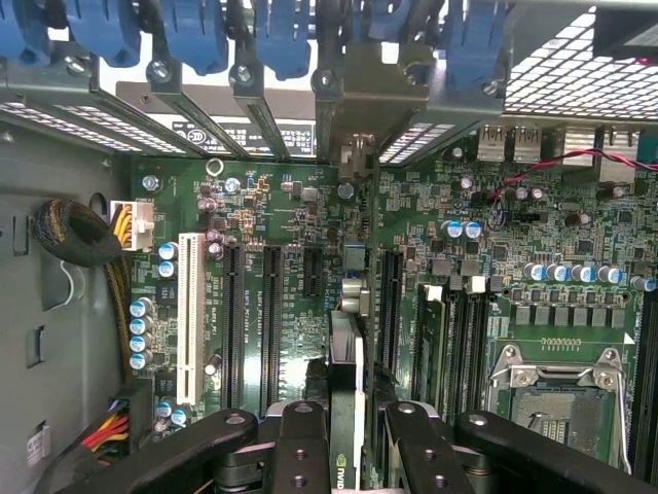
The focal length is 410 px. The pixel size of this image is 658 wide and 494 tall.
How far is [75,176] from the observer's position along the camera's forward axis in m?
0.171

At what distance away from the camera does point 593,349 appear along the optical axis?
0.717ft

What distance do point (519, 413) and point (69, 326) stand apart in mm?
228

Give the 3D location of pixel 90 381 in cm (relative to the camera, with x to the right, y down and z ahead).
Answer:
(-11.1, 6.1, 18.8)

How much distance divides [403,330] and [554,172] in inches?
4.44

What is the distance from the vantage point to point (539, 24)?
0.311 feet

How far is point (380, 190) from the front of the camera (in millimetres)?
210

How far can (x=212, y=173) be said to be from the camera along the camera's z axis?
20.7 centimetres

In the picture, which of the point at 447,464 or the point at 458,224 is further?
the point at 458,224

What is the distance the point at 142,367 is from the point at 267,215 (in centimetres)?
10.3

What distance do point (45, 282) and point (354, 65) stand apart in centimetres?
14.2

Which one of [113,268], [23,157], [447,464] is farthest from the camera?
[113,268]

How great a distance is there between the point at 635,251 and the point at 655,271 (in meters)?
0.016

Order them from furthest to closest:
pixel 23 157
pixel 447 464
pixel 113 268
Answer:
pixel 113 268 → pixel 23 157 → pixel 447 464

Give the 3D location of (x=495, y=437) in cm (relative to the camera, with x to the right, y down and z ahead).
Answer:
(3.9, 4.3, 9.3)

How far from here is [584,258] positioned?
0.706ft

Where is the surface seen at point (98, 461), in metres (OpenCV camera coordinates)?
(-0.098, 0.090, 0.171)

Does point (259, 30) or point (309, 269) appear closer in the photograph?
point (259, 30)

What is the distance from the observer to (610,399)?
0.723ft

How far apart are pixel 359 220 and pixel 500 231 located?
0.075m

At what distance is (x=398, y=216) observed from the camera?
0.211 meters

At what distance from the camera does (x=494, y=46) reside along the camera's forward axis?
0.087 meters

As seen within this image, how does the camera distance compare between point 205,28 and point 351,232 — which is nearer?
point 205,28
